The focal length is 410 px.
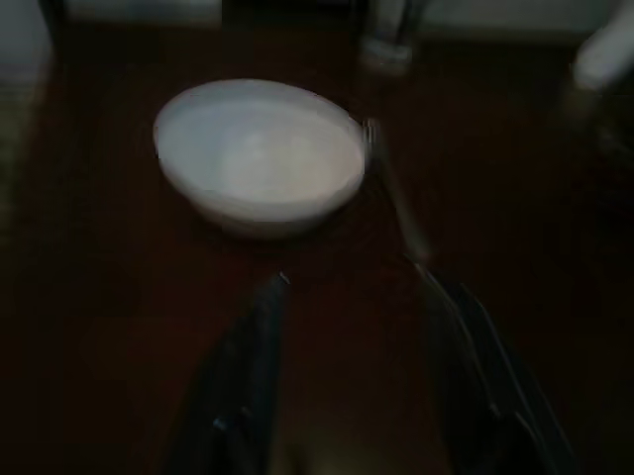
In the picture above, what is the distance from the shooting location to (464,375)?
75 mm

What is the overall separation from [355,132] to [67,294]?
24.3 cm

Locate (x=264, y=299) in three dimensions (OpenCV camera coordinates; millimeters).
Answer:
(-13, 14, 95)

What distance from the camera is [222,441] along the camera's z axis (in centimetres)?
6.4

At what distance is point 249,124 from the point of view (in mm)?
349

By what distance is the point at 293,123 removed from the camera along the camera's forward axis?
13.82 inches

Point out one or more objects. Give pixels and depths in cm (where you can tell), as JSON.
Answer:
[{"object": "bowl", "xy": [261, 154]}, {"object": "fork", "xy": [396, 192], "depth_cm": 36.5}]

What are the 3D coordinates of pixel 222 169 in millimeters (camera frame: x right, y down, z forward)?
(-80, -57, 330)

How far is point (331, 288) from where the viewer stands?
0.29 metres

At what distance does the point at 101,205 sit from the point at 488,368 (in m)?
0.32

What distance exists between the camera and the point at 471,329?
3.13 inches

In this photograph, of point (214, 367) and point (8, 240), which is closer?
point (214, 367)

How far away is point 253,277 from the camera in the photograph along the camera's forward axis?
0.928 ft

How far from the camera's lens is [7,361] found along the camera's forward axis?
231 mm

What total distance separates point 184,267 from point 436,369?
0.747 feet

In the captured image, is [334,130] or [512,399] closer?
[512,399]

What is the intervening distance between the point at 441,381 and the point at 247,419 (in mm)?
42

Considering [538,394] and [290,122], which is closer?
[538,394]
